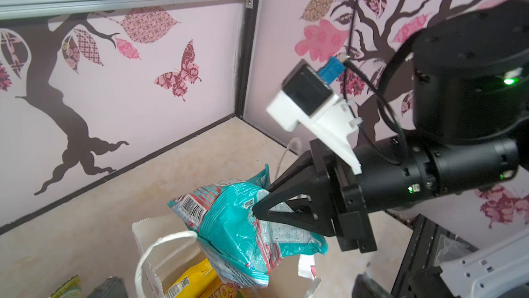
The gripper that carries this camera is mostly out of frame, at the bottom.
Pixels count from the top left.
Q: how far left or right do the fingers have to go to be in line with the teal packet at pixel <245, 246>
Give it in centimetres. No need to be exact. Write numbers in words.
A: one centimetre to the right
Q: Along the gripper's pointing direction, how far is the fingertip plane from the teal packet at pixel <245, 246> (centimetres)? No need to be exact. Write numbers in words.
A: ten centimetres
